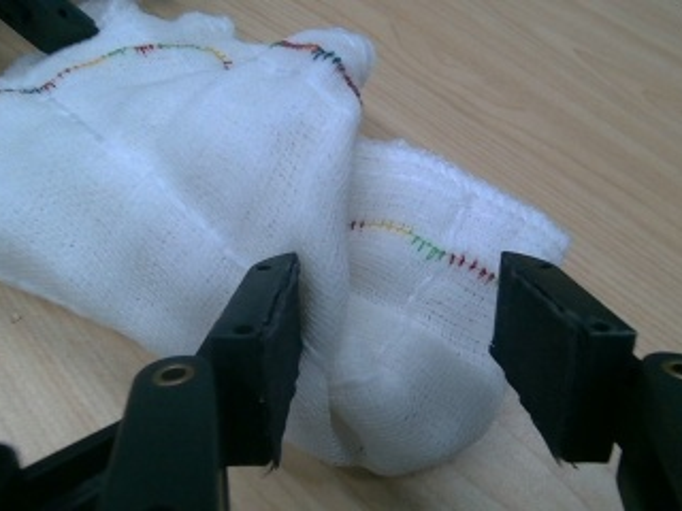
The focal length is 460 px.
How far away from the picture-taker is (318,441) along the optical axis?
0.327 ft

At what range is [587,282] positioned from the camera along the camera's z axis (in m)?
0.157

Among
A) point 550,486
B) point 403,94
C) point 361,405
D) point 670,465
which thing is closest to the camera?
point 670,465

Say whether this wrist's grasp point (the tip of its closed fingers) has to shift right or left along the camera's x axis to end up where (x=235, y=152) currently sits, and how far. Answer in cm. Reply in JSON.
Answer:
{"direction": "left", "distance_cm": 3.8}

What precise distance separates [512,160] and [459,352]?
10.9cm

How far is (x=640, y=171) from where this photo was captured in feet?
0.615

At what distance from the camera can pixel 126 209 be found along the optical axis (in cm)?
11.1

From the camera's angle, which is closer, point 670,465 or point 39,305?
point 670,465

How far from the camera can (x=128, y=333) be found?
0.374ft

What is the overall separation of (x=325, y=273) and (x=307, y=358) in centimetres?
1.9

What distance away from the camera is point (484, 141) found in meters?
0.188

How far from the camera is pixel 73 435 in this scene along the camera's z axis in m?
0.119

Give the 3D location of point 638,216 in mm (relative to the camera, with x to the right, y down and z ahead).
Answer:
(116, -15, 175)

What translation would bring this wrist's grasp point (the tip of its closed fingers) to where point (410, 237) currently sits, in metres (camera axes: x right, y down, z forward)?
(0.005, -0.013, 0.007)

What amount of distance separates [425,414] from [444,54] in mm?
178

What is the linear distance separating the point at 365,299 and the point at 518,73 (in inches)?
6.28

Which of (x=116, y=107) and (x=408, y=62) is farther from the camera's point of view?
(x=408, y=62)

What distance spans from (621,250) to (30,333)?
0.194 m

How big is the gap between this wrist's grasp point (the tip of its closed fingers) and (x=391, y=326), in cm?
1.0

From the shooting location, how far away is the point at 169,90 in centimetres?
13.6

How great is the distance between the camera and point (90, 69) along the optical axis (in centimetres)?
14.7

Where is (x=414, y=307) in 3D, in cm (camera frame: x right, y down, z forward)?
(1.8, 1.3, 11.0)

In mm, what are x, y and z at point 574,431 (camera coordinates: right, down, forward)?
(37, 28, 70)

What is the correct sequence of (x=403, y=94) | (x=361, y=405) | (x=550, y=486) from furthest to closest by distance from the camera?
(x=403, y=94)
(x=550, y=486)
(x=361, y=405)

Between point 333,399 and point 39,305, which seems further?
point 39,305

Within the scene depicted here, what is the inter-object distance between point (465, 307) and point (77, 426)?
0.338ft

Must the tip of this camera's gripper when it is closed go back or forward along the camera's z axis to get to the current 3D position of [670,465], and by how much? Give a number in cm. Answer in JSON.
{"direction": "back", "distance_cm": 6.0}
